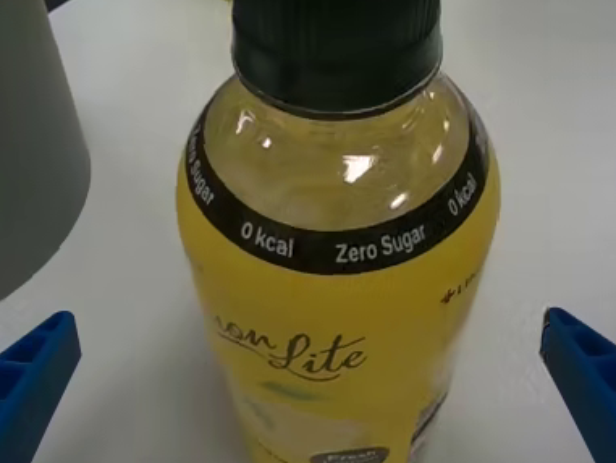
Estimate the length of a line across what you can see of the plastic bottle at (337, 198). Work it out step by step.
Real size ~ 5.7 cm
Opposite edges: (180, 166), (493, 231)
Size in the image = sqrt((493 - 180)**2 + (231 - 166)**2) = 320 px
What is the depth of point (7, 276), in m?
0.28
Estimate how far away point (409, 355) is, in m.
0.12
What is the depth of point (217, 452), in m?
0.23
